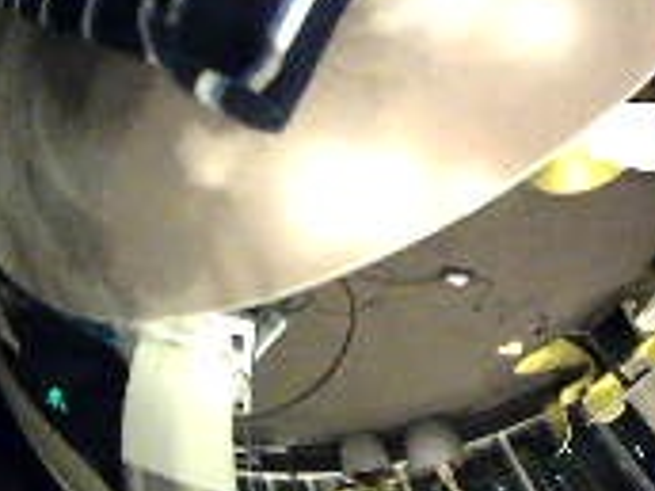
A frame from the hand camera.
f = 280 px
Prompt: i need the depth for point (x=554, y=104)
I need it in cm. No need to be exact. Tell me briefly.
Response: About 7 centimeters.

Prompt: i need the depth for point (x=260, y=382)
I need it in cm. No need to be exact. Tell me briefly.
Response: About 187 centimeters.

Prompt: i need the depth for point (x=531, y=131)
I need it in cm. No need to be exact. Tell me briefly.
Response: About 8 centimeters.

Prompt: i need the depth for point (x=641, y=401)
I need it in cm. No need to be exact. Tell me briefly.
Response: About 167 centimeters.

Prompt: i need the depth for point (x=481, y=112)
I need it in cm. No need to be exact. Tell me briefly.
Response: About 8 centimeters.

Prompt: i need the depth for point (x=504, y=348)
I need it in cm. No need to be exact. Tell me briefly.
Response: About 174 centimeters.

Prompt: I'm checking: point (x=496, y=192) further than 24 centimeters from the camera? (Y/N)
Response: N.

